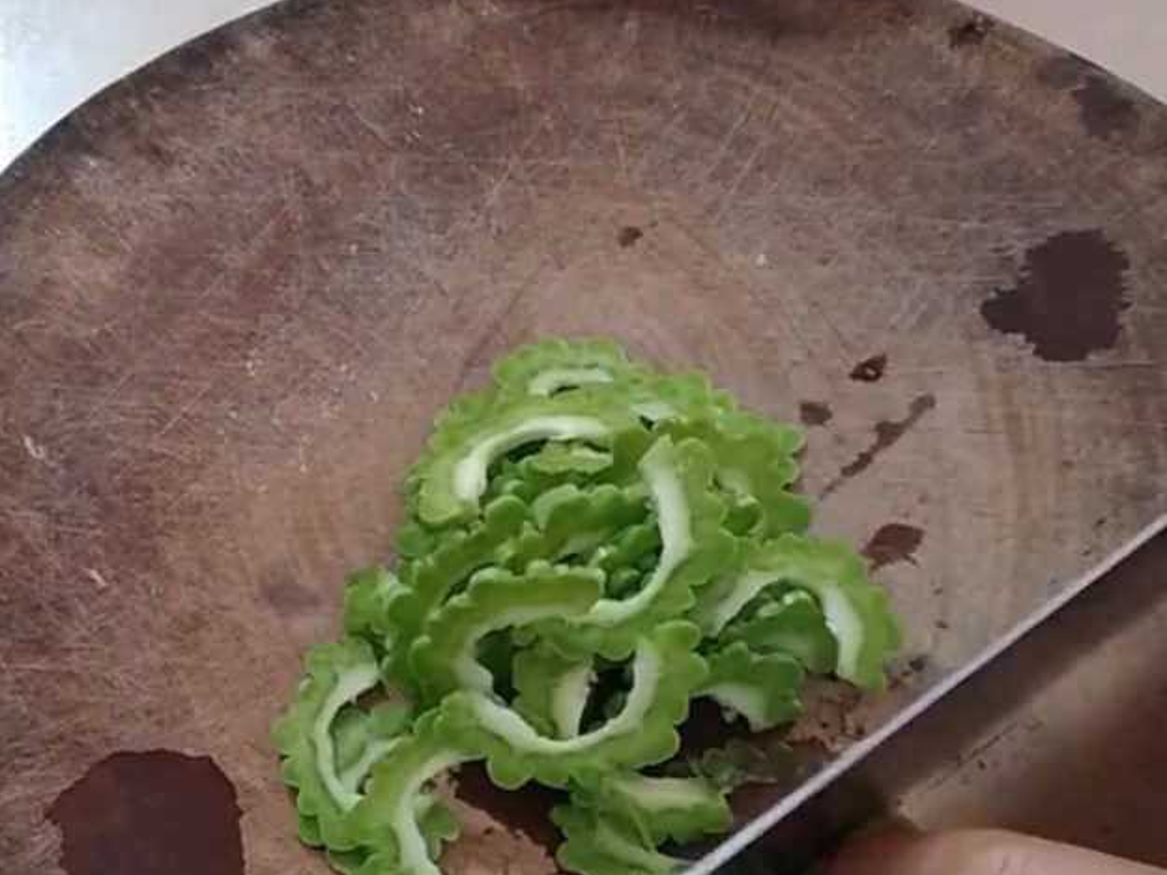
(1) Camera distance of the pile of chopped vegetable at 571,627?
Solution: About 34.6 cm
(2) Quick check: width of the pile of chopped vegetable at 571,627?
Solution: About 7.8 cm
